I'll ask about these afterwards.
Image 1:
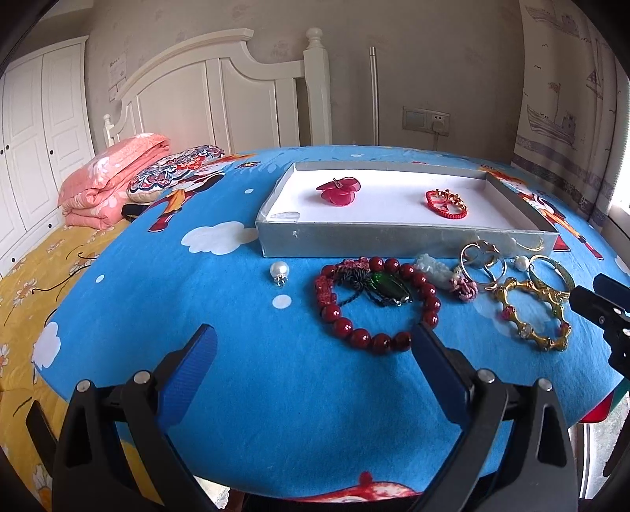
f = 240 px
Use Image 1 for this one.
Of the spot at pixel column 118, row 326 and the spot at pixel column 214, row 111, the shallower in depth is the spot at pixel column 118, row 326.
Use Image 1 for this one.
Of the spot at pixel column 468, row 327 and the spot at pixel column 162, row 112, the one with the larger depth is the spot at pixel column 162, row 112.
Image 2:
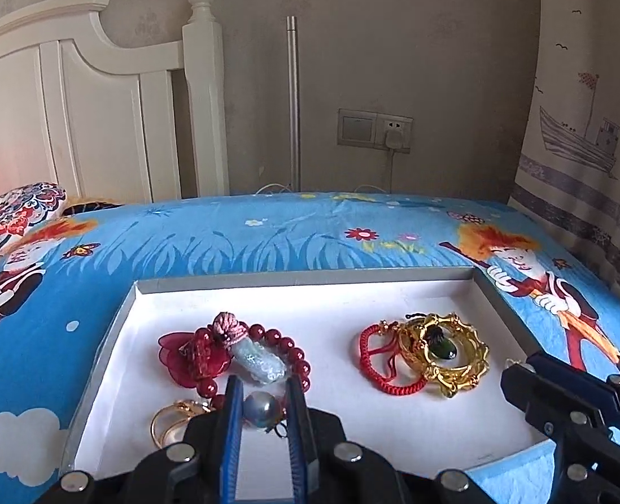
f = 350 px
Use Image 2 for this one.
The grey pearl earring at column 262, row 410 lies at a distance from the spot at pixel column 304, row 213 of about 13.9 inches.
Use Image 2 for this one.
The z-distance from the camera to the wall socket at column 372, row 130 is 30.8 inches.
